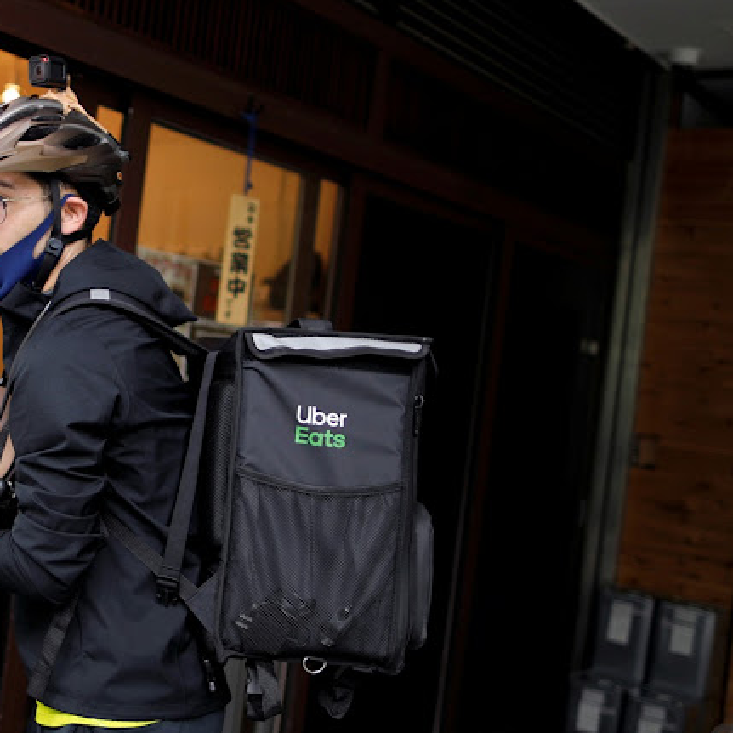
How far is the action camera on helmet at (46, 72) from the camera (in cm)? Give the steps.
Edges: (28, 72), (68, 73)
Physical size ≈ 6.7 cm
Size in pixels = √((68 - 28)² + (73 - 72)²) = 40 px
Focal length ≈ 1210 px
Distance from the camera = focal length · physical size / size in pixels = 1210 · 6.7 / 40 = 202.7 cm
